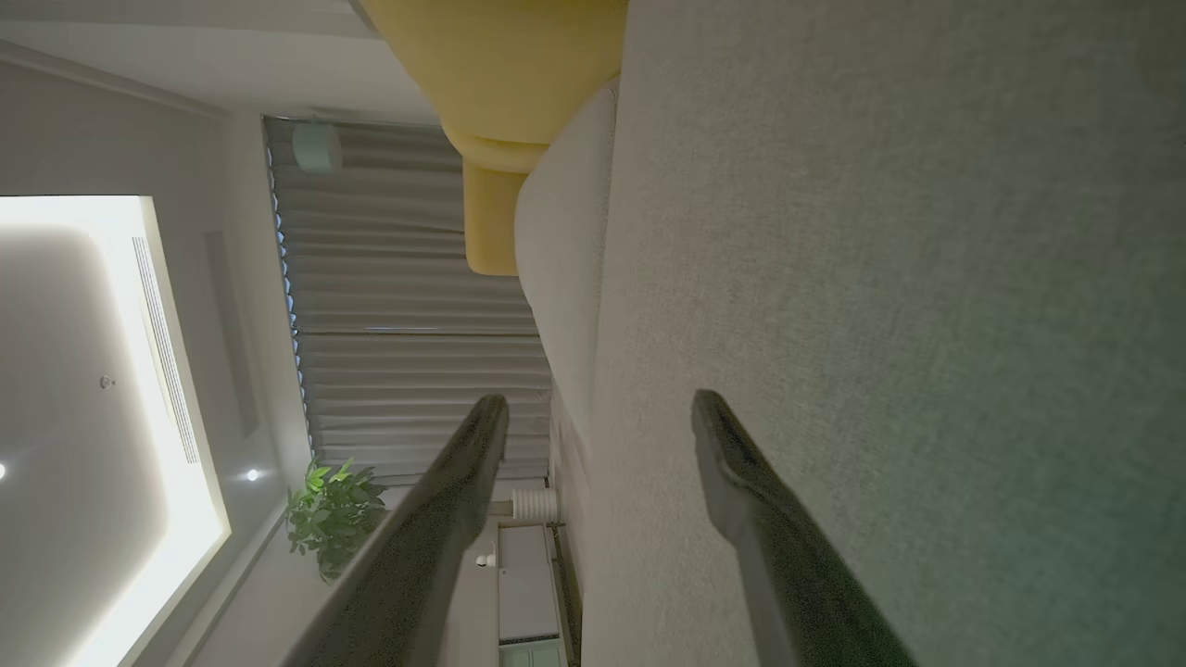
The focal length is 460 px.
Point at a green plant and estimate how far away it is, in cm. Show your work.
Pixel: (334, 513)
Endpoints: (304, 553), (359, 470)
Span in the image = √((359 − 304)² + (553 − 470)²) = 100 px
Real span ≈ 76.2 cm
Distance = focal length × real span / span in the image = 460 × 76.2 / 100 = 350.5 cm
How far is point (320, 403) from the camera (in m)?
3.855
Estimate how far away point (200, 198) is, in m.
2.932
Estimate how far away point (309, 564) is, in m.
3.251
